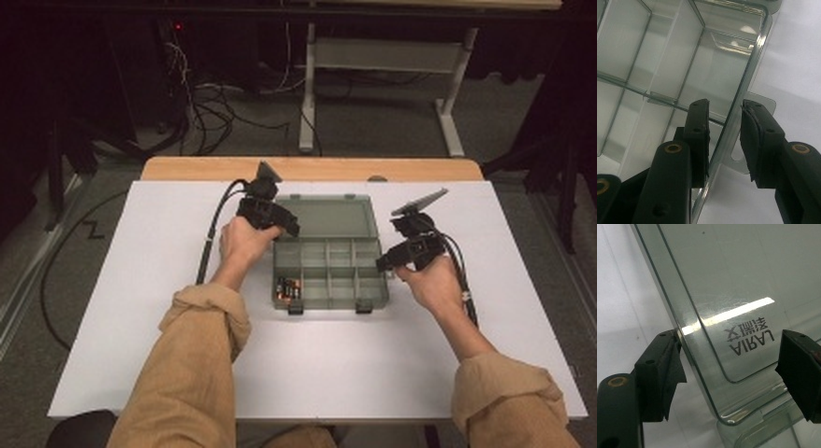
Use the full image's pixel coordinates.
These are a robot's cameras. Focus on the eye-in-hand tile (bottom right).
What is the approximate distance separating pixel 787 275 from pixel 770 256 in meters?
0.018

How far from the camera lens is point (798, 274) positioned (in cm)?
14.4

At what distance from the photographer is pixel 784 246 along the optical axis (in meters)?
0.142

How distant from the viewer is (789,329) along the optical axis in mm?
138

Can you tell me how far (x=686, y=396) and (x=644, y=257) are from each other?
0.261 feet

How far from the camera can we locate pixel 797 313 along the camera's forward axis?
14.1 centimetres

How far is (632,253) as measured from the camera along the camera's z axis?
0.108m

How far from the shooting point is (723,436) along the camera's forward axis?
11.5cm

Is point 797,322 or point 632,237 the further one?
point 797,322

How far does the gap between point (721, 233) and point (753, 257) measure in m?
0.025

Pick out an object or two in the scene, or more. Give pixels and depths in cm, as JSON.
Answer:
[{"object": "lid", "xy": [773, 284], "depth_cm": 13.6}]

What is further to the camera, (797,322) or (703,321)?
(797,322)

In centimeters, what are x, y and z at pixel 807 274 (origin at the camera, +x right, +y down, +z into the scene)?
(7.2, -4.5, 14.7)

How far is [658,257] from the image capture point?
0.367 feet

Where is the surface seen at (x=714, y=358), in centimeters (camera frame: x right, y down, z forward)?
(0.3, 1.3, 11.8)

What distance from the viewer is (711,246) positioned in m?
0.123

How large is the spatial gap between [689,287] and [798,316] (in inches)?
3.12
